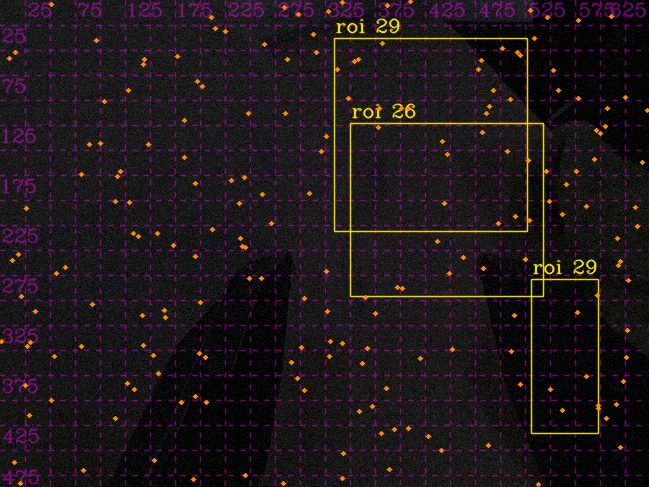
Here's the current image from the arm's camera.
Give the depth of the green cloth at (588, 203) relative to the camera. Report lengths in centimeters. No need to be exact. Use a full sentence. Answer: In this image, the depth of the green cloth at (588, 203) is roughly 17 cm.
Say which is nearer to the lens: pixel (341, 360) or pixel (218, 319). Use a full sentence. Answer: Pixel (341, 360) and pixel (218, 319) differ in depth, and the closer of them is pixel (218, 319).
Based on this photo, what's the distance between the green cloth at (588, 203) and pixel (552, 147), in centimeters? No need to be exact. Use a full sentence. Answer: The straight-line distance between the green cloth at (588, 203) and pixel (552, 147) is 5 cm.
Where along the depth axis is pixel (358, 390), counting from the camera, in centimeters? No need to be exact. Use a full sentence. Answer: Relative to the camera, pixel (358, 390) sits at a depth of 15 cm.
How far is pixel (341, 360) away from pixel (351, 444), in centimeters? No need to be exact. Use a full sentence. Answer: Pixel (341, 360) and pixel (351, 444) are 3 cm apart.
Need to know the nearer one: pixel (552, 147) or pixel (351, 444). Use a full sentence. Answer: From the camera's viewpoint, the closer of pixel (552, 147) and pixel (351, 444) is pixel (351, 444).
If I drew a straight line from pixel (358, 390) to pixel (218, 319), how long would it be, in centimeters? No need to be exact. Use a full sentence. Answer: The 3D distance between pixel (358, 390) and pixel (218, 319) comes to 10 cm.
